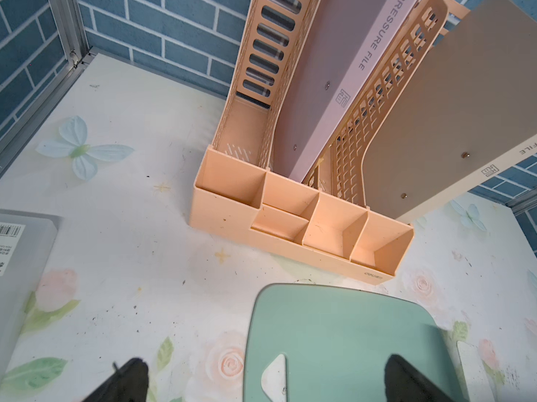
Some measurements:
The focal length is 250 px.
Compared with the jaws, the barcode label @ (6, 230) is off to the left.
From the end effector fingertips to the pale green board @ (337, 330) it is 0.30 metres.
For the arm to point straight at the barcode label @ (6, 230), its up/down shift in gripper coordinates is 0.04 metres down.
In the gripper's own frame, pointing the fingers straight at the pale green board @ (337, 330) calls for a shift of 0.11 metres to the right and 0.21 metres down.
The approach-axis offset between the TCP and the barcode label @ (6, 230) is 0.17 metres.
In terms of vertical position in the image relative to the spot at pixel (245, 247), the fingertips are further down.
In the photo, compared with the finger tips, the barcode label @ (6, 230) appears higher.
